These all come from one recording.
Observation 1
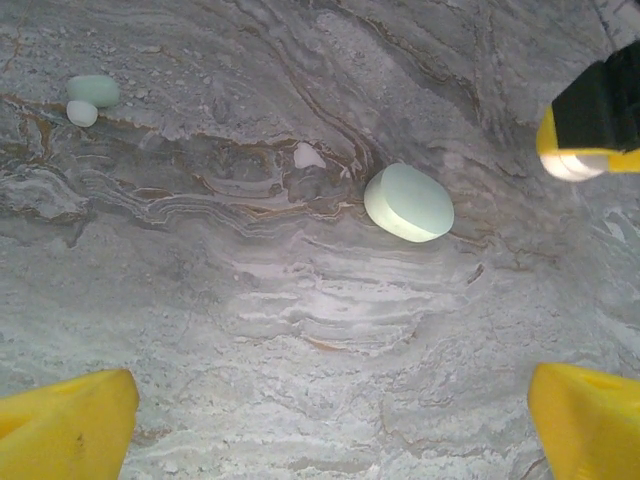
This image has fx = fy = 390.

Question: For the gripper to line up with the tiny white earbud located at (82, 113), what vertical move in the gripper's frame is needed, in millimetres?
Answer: Offset is 48 mm up.

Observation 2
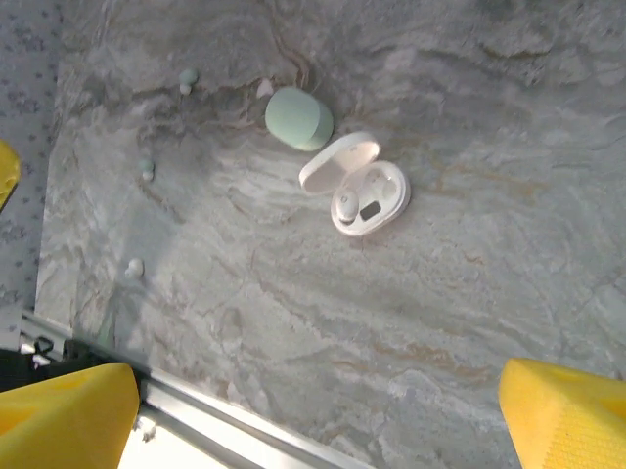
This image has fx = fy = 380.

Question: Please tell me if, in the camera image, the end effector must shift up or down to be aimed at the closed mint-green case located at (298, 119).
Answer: Should be up.

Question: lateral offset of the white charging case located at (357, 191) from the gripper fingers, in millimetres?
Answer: From here, 29 mm right.

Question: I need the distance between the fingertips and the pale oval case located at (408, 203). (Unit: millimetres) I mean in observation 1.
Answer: The fingertips are 162 mm from the pale oval case located at (408, 203).

